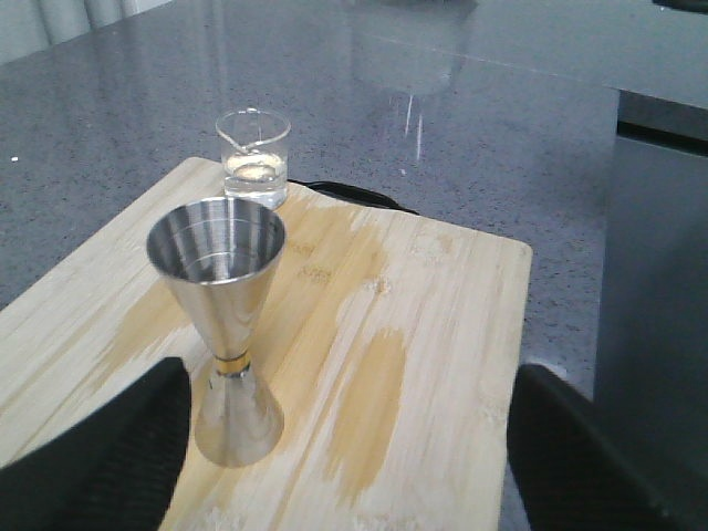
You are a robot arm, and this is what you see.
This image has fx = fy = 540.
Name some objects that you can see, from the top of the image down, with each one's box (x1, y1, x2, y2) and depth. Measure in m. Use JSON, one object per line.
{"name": "wooden cutting board", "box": [0, 158, 532, 531], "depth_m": 0.310}
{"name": "silver metal jigger", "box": [147, 197, 285, 467], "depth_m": 0.215}

